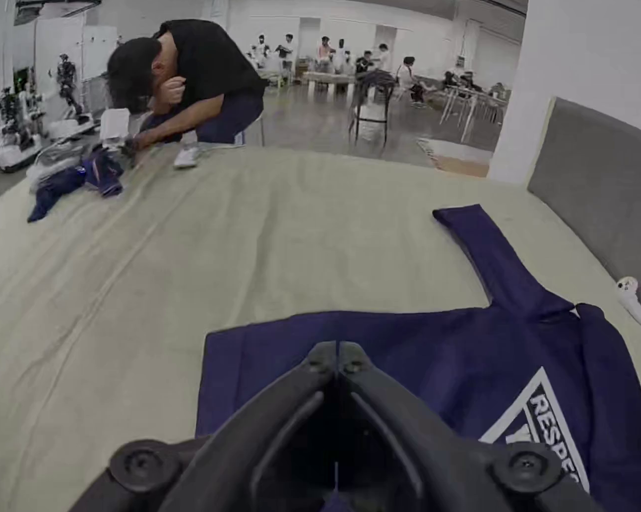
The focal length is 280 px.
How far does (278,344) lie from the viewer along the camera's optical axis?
30.2 cm

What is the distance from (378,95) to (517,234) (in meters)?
2.753

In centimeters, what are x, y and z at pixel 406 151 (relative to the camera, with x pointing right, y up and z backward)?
(89.5, 108.9, -273.2)

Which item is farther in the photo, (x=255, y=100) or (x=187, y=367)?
(x=255, y=100)

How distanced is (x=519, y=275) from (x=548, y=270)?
0.484 ft

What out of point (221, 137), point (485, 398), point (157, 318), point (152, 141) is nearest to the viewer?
point (485, 398)

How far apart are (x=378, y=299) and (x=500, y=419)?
0.784ft

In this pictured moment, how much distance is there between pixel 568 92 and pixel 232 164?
1.239 metres

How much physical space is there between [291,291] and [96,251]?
384 mm

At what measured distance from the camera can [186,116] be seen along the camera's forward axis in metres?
0.891

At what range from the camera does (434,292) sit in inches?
16.69

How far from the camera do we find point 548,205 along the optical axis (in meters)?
0.762

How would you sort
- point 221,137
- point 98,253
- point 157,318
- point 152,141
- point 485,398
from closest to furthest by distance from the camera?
point 485,398
point 157,318
point 98,253
point 152,141
point 221,137

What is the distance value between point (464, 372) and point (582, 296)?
0.394 metres

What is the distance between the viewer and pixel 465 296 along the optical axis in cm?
41.9

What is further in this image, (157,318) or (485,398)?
(157,318)

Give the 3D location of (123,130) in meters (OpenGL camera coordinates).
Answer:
(-0.632, 0.378, -0.696)

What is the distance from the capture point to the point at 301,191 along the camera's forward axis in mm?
659

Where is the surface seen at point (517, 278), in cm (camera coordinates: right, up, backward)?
(35.1, -4.8, -42.4)

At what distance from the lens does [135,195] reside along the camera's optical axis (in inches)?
23.28

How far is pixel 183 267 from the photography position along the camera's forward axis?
1.392 feet

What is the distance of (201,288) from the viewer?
39.5 centimetres

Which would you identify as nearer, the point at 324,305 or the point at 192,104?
the point at 324,305
